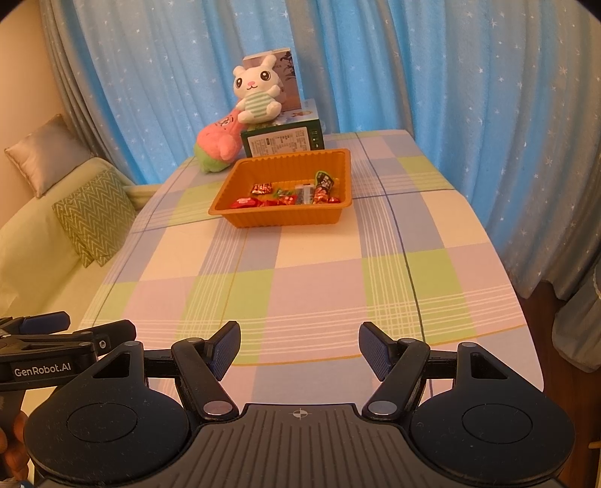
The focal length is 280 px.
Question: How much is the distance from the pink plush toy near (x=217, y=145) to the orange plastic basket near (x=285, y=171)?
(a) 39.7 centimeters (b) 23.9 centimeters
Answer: (b) 23.9 centimeters

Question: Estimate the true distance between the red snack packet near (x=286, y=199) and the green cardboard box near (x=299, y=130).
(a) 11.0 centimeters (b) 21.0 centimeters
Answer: (b) 21.0 centimeters

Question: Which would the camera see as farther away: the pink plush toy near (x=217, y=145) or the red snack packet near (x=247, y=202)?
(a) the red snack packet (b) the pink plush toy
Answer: (b) the pink plush toy

